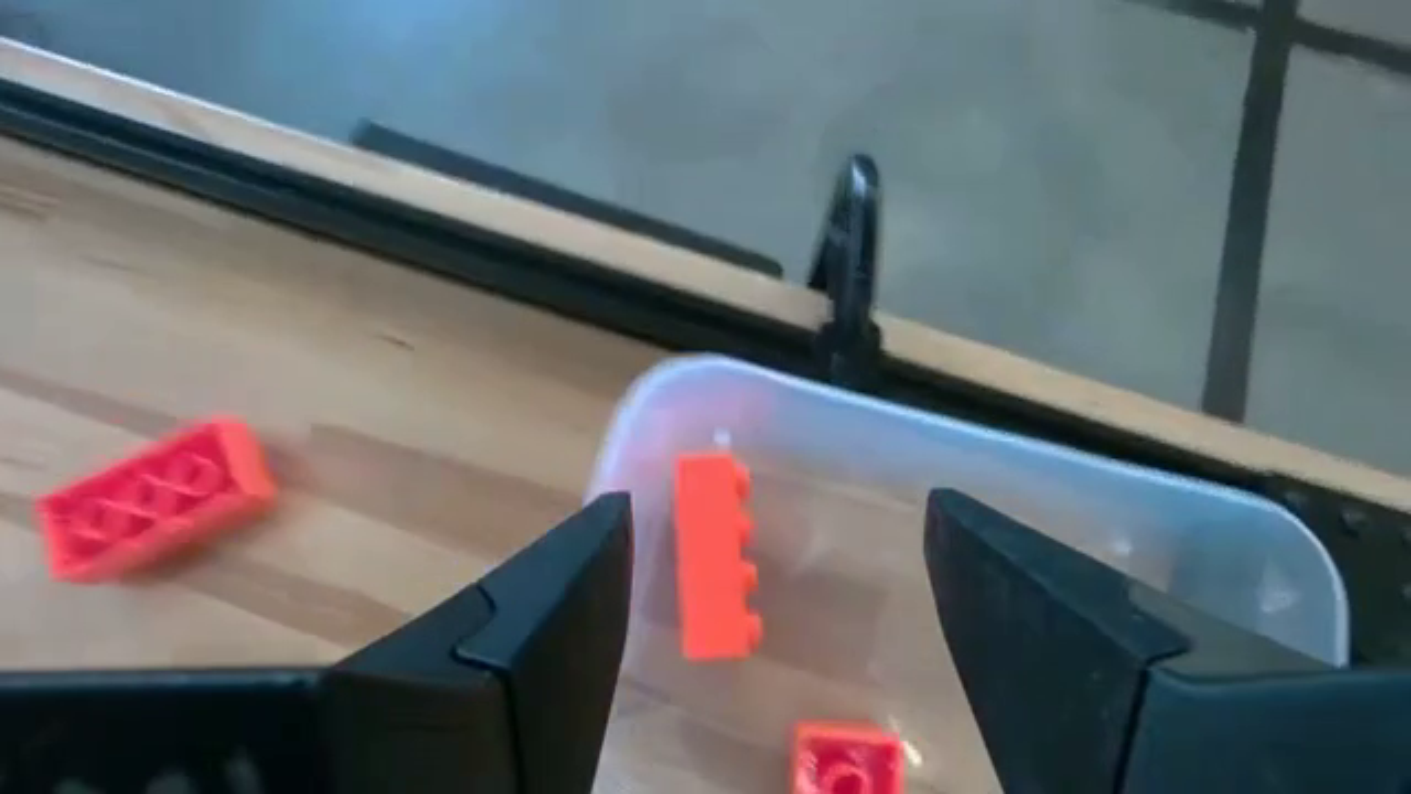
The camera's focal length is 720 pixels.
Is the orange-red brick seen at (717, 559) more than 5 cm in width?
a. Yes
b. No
b
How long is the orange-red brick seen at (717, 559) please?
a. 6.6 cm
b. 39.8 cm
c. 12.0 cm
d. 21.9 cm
a
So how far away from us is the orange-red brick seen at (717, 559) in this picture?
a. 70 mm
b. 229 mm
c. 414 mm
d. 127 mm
b
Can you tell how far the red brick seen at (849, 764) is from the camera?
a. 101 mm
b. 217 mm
b
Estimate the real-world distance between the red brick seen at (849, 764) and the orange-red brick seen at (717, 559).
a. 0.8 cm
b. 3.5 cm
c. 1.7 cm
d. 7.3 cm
d
